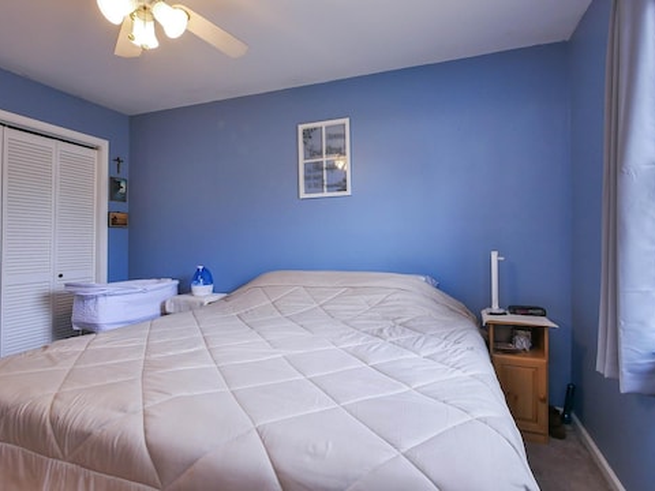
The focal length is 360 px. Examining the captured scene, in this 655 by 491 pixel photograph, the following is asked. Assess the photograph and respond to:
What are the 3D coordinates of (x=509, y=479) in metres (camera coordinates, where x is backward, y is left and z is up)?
(-0.71, -0.36, -0.46)

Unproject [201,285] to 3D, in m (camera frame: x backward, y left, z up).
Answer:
(-3.01, 1.07, -0.34)

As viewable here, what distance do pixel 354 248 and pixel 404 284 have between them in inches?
24.0

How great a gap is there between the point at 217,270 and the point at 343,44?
207 cm

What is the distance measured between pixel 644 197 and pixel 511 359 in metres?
1.11

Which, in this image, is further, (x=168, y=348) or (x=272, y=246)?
(x=272, y=246)

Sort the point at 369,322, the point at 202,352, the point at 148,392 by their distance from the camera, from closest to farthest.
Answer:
the point at 148,392 < the point at 202,352 < the point at 369,322

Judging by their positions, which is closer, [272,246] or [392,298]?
[392,298]

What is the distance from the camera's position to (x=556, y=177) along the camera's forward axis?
2.28m

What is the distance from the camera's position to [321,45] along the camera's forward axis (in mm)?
2313

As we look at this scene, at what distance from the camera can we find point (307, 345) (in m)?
1.54

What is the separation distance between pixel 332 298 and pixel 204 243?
1.54m

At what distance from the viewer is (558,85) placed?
7.48ft

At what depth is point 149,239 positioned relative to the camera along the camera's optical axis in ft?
11.3

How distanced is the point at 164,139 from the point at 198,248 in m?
1.13

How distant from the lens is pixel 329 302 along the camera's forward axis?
225 cm

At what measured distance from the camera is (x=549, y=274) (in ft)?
7.54

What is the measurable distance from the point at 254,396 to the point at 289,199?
6.82 feet

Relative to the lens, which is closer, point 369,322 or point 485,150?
point 369,322

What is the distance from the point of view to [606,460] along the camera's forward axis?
66.3 inches

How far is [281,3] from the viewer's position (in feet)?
6.21

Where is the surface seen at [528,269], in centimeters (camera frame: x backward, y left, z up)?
(-233, -131, -16)

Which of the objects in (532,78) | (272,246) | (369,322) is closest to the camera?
(369,322)
